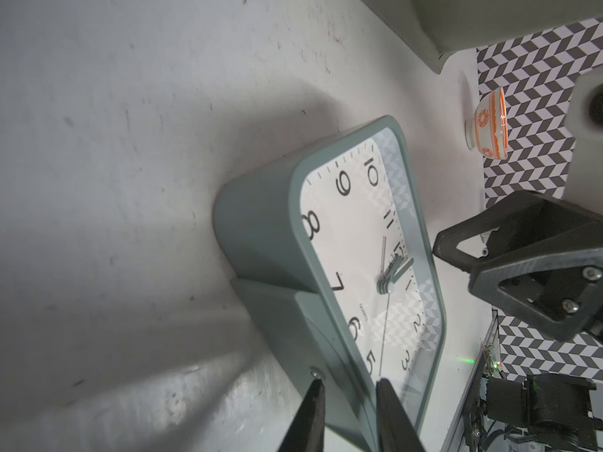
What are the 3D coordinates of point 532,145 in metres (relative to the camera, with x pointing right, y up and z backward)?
(0.570, 0.186, -0.573)

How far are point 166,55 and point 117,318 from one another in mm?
76

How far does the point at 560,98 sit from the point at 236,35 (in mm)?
779

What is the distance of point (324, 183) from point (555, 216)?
147 millimetres

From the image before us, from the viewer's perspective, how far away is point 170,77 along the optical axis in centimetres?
8.6

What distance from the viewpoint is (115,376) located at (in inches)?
2.93

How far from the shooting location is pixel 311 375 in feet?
0.333

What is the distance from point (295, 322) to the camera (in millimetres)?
88

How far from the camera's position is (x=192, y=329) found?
0.092 meters

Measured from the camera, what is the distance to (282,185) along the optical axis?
78 mm

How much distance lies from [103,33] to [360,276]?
120 mm

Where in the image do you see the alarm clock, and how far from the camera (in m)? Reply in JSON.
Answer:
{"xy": [368, 243], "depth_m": 0.133}

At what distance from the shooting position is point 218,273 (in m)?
0.099

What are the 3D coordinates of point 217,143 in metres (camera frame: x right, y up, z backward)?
(-0.030, 0.028, -0.097)

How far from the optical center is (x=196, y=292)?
3.64 inches

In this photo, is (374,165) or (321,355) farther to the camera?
(374,165)

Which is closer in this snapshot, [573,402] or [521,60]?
[573,402]

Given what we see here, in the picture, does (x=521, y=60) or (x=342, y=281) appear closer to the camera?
(x=342, y=281)
